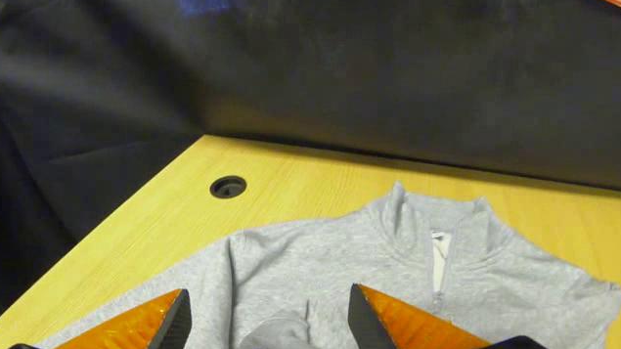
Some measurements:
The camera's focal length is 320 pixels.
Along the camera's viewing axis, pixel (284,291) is 0.291 m out.
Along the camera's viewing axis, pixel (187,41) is 0.386 m out.
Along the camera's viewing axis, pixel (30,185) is 0.523 m out.
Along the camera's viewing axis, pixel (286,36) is 0.378 m out.
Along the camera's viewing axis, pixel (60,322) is 0.228 m out.
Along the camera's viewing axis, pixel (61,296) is 0.259 m out.
